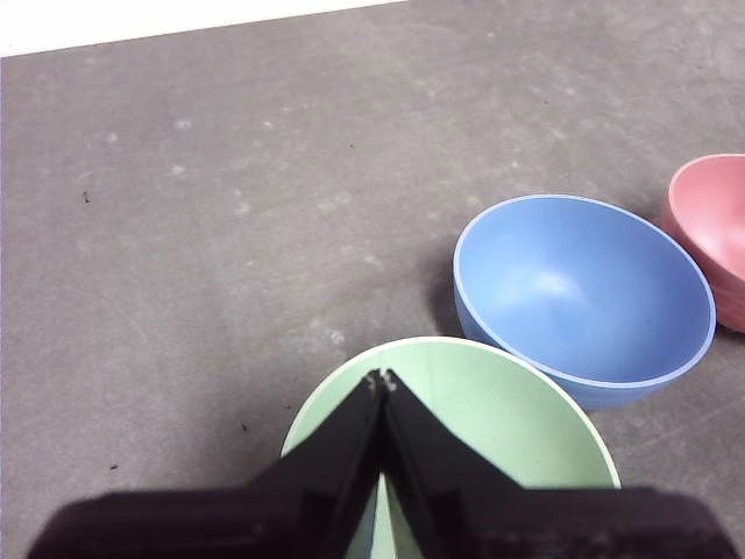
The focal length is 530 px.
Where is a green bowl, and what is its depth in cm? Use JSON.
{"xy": [503, 407], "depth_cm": 28.2}
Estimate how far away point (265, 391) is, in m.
0.34
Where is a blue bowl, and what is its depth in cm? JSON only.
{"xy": [573, 284], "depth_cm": 38.4}
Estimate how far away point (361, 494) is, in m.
0.10
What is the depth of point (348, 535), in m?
0.09
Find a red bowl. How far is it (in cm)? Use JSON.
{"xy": [704, 203], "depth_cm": 45.4}
